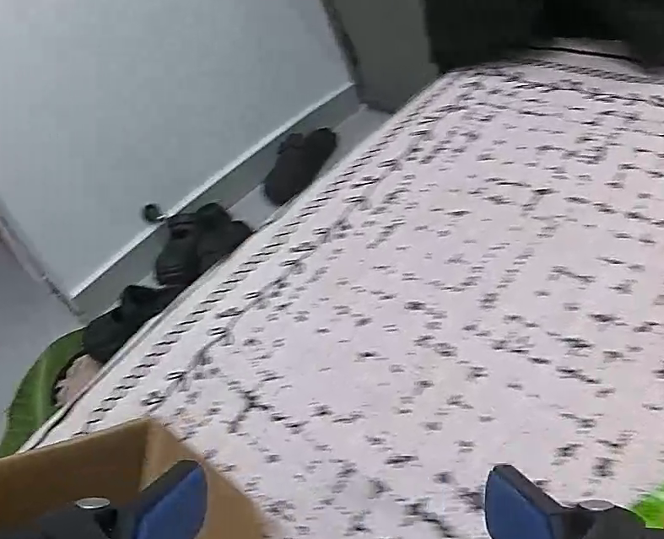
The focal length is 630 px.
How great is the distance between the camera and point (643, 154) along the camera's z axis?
371mm

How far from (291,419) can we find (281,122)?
1282mm

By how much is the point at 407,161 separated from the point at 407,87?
1.08m

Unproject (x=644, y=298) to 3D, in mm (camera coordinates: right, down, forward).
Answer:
(160, 12, 296)

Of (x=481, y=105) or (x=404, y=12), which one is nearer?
(x=481, y=105)

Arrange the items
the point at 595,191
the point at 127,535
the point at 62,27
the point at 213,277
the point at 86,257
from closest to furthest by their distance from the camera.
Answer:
1. the point at 127,535
2. the point at 595,191
3. the point at 213,277
4. the point at 62,27
5. the point at 86,257

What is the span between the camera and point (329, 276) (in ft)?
1.35

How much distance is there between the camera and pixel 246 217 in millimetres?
1427

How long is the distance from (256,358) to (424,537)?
0.17 metres

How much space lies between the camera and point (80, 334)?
1.30 m

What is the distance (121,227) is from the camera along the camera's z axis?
52.93 inches

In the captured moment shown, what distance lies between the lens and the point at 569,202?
0.37 metres

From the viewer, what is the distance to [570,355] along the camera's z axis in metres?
0.29

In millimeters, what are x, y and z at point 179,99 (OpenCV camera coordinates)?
(-338, -380, 1343)

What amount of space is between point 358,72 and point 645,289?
140.4 centimetres

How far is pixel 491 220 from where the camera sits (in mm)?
385

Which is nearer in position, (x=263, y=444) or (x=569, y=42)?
(x=263, y=444)

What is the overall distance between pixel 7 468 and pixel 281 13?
1374 millimetres

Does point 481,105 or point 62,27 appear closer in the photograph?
point 481,105

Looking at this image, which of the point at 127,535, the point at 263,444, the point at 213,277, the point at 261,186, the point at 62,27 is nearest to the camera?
the point at 127,535

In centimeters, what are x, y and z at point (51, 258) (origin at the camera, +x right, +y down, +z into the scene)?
(-60.2, -3.2, 126.1)

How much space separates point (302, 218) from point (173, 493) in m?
0.36

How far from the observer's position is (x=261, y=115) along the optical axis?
1487 mm
